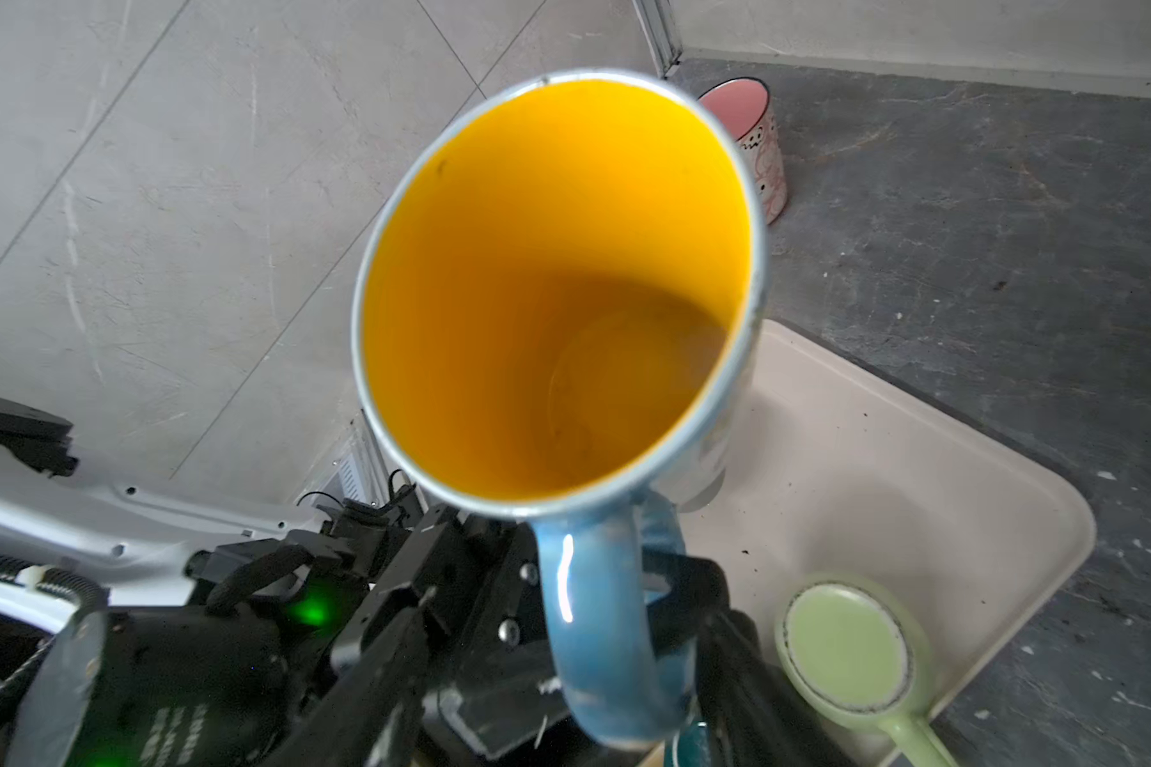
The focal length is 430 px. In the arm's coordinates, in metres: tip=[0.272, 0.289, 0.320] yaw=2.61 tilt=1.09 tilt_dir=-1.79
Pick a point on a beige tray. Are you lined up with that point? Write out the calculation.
Beige tray: pixel (871, 488)
Going straight down, the gripper lands at: (763, 649)
Gap right in the picture ≈ 0.100 m
Gap up in the picture ≈ 0.097 m
Picture right, in the arm's axes = (cos(yaw), sin(yaw)) = (cos(2.61), sin(2.61)) = (-0.862, 0.507)
Picture up, in the arm's axes = (-sin(yaw), cos(yaw)) = (-0.507, -0.862)
Move = gap right * picture right + gap up * picture up = 0.100 * (-0.862, 0.507) + 0.097 * (-0.507, -0.862) = (-0.135, -0.033) m
Goal = tip + move = (0.272, 0.289) + (-0.135, -0.033) = (0.137, 0.256) m
Distance to move = sqrt((-0.135)^2 + (-0.033)^2) = 0.139 m
Lined up (within 0.02 m)? 0.139 >= 0.02, so no
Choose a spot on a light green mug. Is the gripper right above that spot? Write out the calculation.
Light green mug: pixel (850, 640)
Going straight down, the gripper lands at: (763, 649)
Gap right in the picture ≈ 0.056 m
Gap up in the picture ≈ 0.002 m
Picture right, in the arm's axes = (cos(yaw), sin(yaw)) = (cos(2.61), sin(2.61)) = (-0.862, 0.507)
Picture up, in the arm's axes = (-sin(yaw), cos(yaw)) = (-0.507, -0.862)
Move = gap right * picture right + gap up * picture up = 0.056 * (-0.862, 0.507) + 0.002 * (-0.507, -0.862) = (-0.049, 0.027) m
Goal = tip + move = (0.272, 0.289) + (-0.049, 0.027) = (0.223, 0.316) m
Distance to move = sqrt((-0.049)^2 + 0.027^2) = 0.056 m
Lined up (within 0.02 m)? 0.056 >= 0.02, so no
